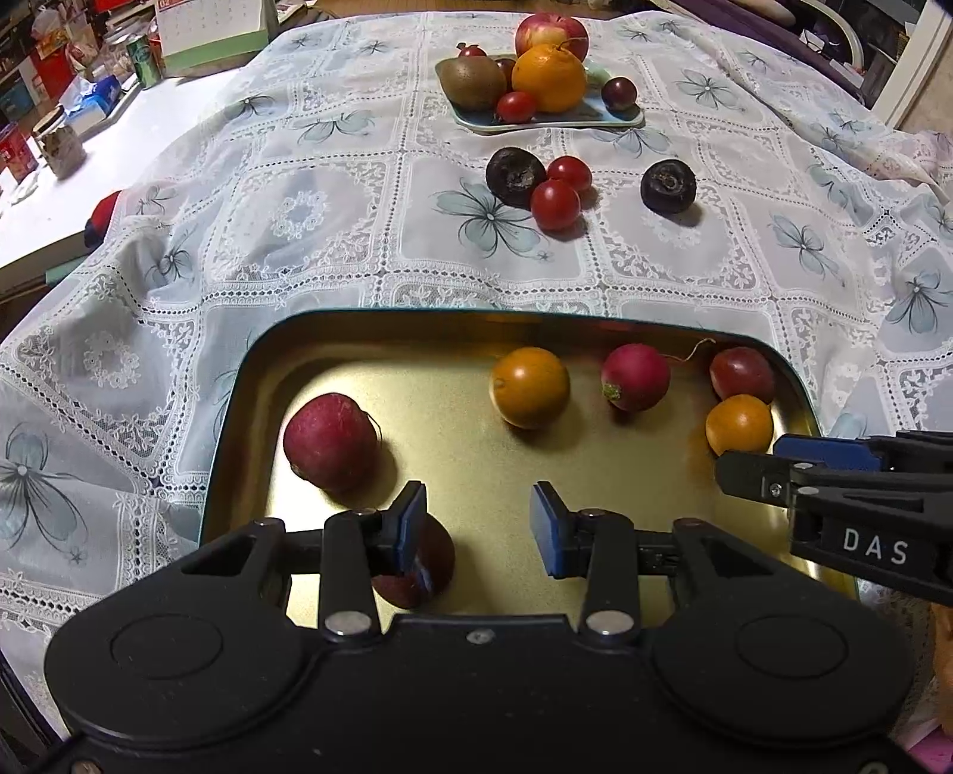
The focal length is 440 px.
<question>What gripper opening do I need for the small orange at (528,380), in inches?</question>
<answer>1.5 inches.</answer>
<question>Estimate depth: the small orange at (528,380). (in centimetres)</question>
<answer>19.8 centimetres.</answer>
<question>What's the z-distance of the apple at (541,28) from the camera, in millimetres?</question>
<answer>327 millimetres.</answer>
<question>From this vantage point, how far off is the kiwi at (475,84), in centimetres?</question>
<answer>32.3 centimetres.</answer>
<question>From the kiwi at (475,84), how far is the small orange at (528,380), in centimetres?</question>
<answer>29.4 centimetres.</answer>
